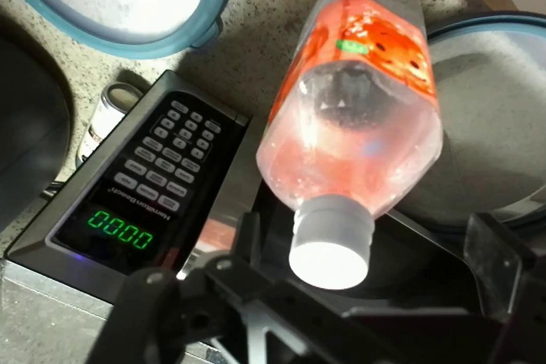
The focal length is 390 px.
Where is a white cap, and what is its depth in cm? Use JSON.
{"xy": [332, 219], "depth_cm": 15.0}
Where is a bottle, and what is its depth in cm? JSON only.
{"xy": [349, 150], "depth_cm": 16.4}
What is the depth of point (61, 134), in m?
0.50
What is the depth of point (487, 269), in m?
0.14
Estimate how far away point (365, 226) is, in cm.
15.4
